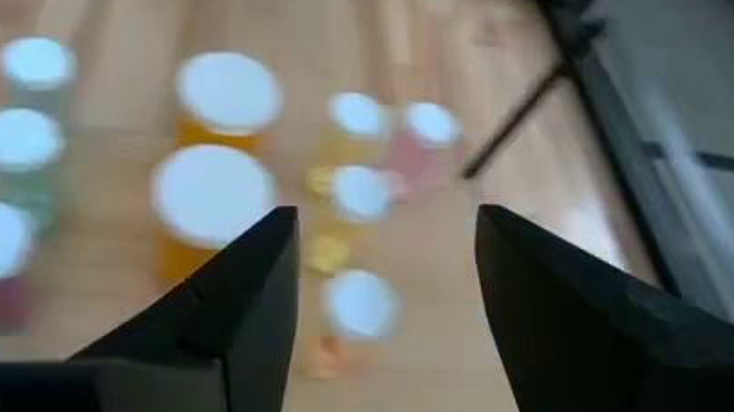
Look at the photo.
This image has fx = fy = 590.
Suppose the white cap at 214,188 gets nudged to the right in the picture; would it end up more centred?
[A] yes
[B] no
[A] yes
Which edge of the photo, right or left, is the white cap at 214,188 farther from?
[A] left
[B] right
[B] right
